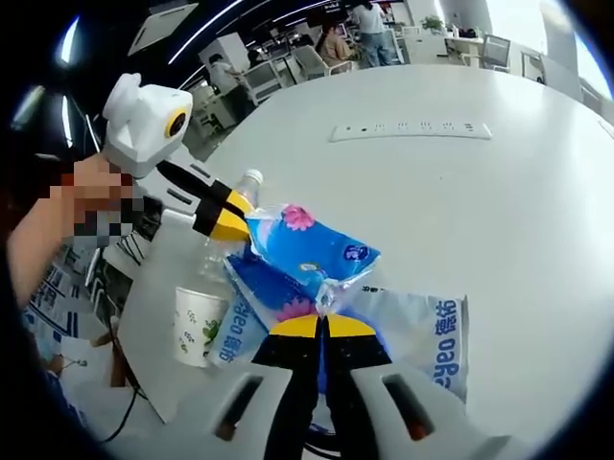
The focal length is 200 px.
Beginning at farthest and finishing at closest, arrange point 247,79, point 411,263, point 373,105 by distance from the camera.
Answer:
point 247,79
point 373,105
point 411,263

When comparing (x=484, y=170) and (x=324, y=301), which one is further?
(x=484, y=170)

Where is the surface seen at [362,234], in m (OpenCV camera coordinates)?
(0.049, 0.010, 0.211)

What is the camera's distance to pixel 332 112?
425 mm

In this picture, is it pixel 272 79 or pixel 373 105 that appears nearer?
pixel 373 105

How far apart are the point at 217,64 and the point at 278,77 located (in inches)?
50.80

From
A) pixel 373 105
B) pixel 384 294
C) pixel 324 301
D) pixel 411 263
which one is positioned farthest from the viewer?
pixel 373 105

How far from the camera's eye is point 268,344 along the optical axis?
0.241ft

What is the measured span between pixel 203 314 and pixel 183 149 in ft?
0.569

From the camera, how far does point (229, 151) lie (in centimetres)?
51.8

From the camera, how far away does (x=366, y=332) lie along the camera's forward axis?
85 millimetres

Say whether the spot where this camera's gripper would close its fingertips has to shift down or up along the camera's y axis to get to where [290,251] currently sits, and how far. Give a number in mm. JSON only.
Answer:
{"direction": "up", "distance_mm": 31}

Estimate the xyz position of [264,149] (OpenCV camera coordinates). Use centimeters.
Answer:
(-11.7, -16.9, 42.6)

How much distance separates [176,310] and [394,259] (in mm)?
225

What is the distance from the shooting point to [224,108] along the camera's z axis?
3.061 metres

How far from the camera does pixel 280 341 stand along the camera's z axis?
0.076m

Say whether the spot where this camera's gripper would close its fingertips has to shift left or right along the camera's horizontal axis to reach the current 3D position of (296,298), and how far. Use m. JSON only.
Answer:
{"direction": "left", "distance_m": 0.025}

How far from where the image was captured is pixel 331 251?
6.87 inches

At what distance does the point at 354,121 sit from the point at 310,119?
0.130m

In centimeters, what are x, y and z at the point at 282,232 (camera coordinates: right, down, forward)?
(-3.3, 0.8, 19.8)

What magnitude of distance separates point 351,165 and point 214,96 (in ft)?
13.764

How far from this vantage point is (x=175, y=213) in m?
0.137

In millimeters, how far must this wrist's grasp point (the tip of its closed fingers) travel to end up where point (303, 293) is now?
22

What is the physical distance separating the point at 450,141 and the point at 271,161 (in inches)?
12.79

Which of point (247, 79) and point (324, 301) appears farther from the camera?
point (247, 79)

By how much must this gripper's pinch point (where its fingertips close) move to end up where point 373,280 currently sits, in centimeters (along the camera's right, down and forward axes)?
(4.2, -0.4, 4.9)

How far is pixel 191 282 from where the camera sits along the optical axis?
0.870ft
